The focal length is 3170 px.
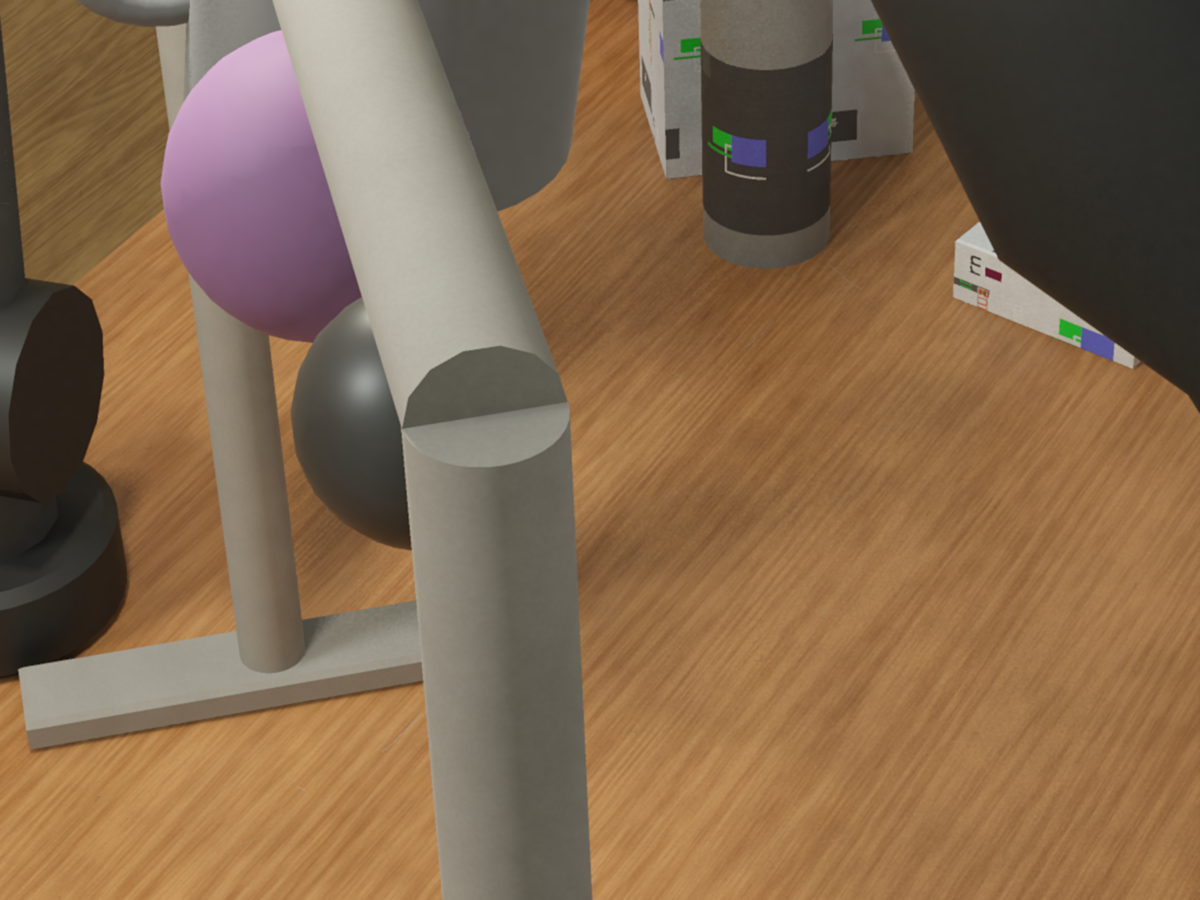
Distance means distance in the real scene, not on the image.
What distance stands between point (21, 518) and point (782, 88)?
0.324 m

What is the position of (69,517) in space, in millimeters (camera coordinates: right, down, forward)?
(-173, 22, 1035)

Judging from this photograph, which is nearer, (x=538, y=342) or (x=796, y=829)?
(x=538, y=342)

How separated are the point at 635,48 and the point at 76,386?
0.400 m

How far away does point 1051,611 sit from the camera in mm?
1036

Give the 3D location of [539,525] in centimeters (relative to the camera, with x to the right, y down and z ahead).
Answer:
(-0.8, 0.9, 39.4)

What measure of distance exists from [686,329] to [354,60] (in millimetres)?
727

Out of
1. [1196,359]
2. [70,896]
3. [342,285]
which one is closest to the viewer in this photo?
[342,285]

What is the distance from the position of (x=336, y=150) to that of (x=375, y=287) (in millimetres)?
33

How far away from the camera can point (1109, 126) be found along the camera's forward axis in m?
0.773

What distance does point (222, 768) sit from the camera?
98.9 centimetres

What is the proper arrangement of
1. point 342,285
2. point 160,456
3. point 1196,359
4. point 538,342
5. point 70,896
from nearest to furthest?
point 538,342 → point 342,285 → point 1196,359 → point 70,896 → point 160,456

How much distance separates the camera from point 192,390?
3.766ft

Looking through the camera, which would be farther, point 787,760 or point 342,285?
point 787,760

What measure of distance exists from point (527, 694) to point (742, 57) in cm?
75.8

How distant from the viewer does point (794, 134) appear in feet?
3.819

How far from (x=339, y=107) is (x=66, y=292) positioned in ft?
1.852

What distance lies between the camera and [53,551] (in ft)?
3.351

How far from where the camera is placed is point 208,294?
56.6 centimetres

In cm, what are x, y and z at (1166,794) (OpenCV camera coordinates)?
(17.3, 10.5, 96.7)

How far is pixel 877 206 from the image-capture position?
1230mm

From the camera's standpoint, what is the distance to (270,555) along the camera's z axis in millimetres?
978

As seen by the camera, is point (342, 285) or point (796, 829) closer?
point (342, 285)
